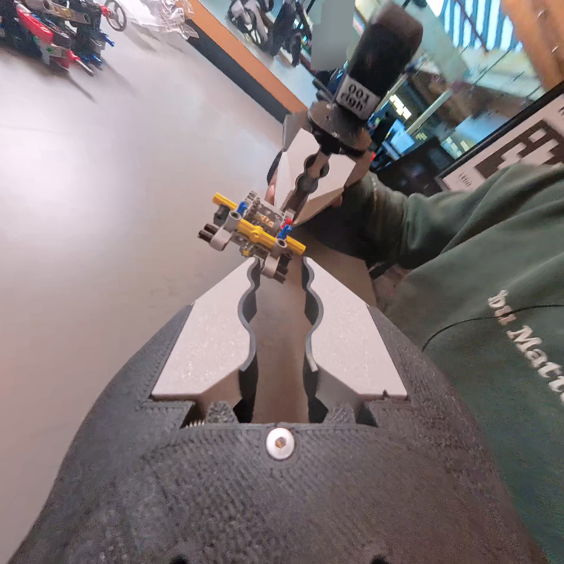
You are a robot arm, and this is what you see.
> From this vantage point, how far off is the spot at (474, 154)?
~65.3 cm.
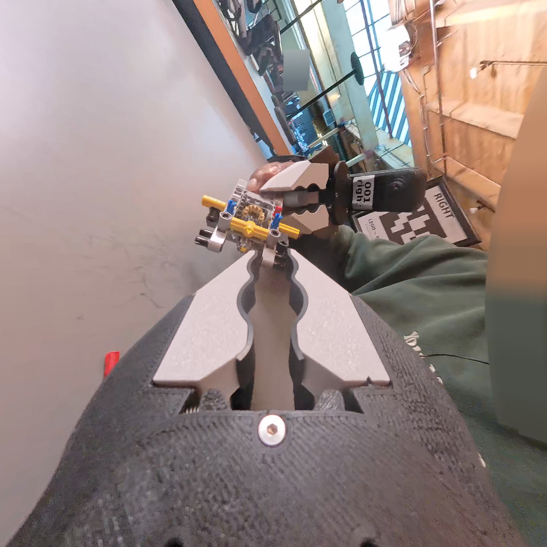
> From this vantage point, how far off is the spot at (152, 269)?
~14.0 cm.
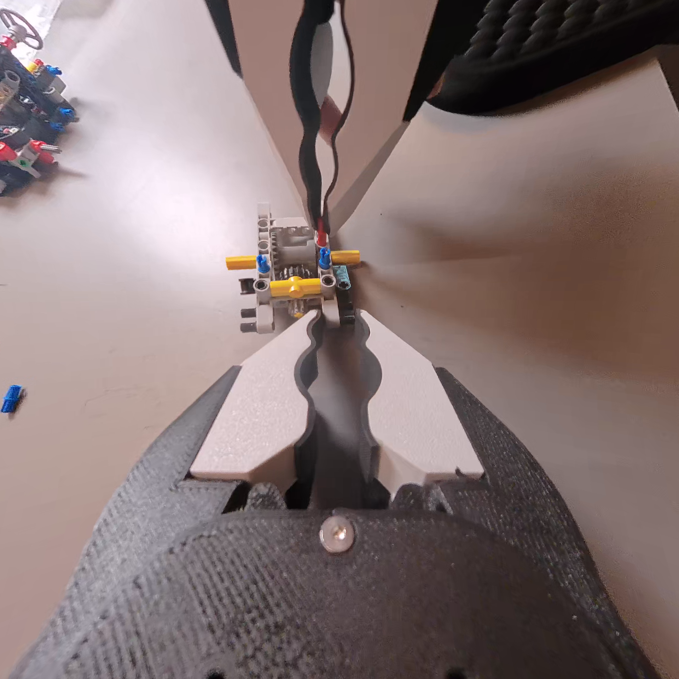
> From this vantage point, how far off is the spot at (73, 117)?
~24.2 cm.
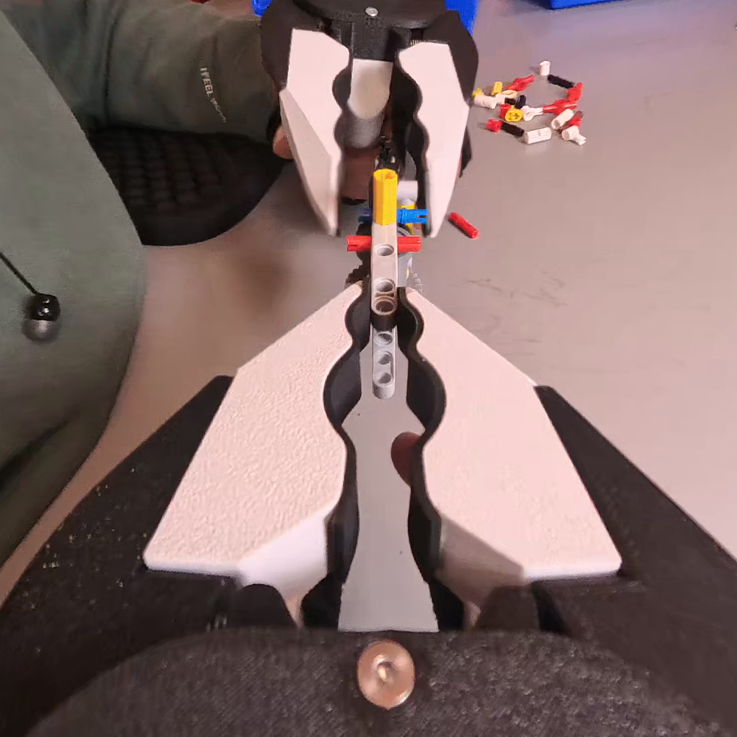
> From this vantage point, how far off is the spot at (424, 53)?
~20.3 cm.
